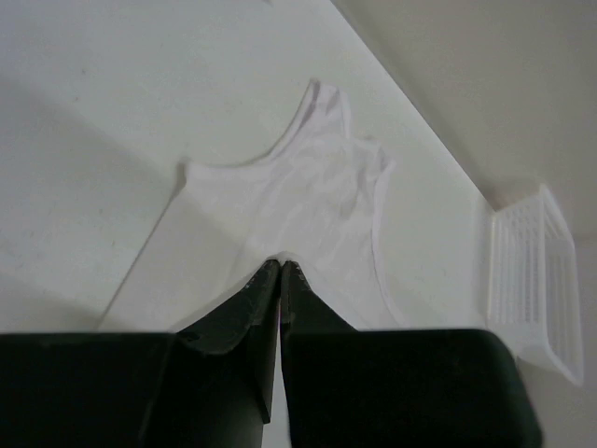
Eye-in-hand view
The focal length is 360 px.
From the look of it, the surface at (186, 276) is 307mm from the camera.
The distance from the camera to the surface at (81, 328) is 250mm.
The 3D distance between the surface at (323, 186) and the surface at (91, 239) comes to 260mm.
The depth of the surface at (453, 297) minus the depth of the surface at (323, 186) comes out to 179mm.
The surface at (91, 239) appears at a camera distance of 263mm.
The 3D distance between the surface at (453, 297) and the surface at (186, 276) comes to 485mm.
